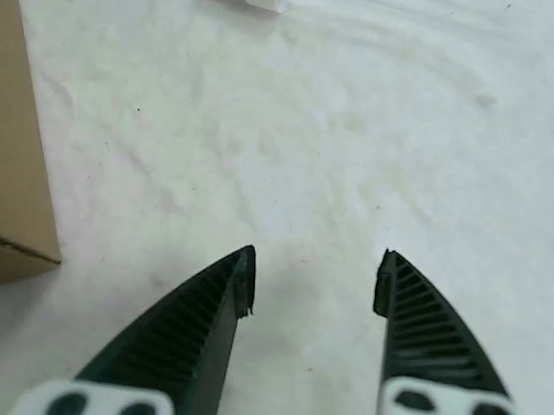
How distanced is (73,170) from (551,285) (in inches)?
9.30

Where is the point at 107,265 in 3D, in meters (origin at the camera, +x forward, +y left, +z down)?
(0.199, 0.077, 0.026)

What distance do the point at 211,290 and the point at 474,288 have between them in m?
0.14

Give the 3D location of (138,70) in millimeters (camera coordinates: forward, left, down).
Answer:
(239, 76, -75)

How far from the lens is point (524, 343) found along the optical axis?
190mm

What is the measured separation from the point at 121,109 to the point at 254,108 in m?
0.07

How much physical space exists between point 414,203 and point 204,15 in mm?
159

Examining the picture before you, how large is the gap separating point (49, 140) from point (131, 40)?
72 mm

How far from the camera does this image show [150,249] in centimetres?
20.3

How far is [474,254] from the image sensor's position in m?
0.20

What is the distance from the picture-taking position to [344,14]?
25.3 centimetres

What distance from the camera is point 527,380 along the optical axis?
0.18 meters

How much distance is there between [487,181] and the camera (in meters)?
0.22

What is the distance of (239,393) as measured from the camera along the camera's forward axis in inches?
7.13

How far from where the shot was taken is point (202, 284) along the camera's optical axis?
11.9 centimetres

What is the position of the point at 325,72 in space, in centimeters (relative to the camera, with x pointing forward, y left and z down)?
(23.8, -2.7, -7.4)

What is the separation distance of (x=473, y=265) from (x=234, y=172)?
0.12 metres

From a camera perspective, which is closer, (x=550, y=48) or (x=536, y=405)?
(x=536, y=405)

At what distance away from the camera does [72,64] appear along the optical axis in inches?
9.49
